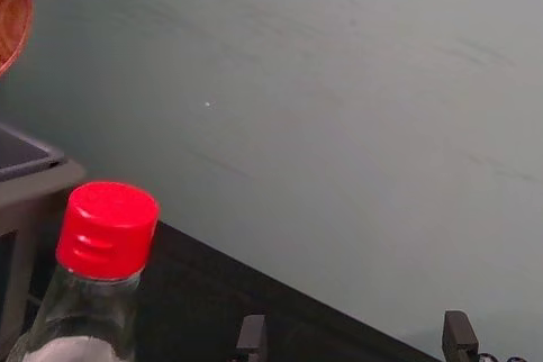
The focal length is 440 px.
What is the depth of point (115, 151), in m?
0.794
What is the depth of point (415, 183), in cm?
68.5
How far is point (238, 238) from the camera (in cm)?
78.5
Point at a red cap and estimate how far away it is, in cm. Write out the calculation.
Pixel: (111, 217)
Edge pixels: (96, 278), (119, 183)
Apparent size = √((119 - 96)² + (278 - 183)²) = 98 px
Physical size ≈ 3.4 cm
Distance from the camera = focal length × physical size / apparent size = 440 × 3.4 / 98 = 15.3 cm
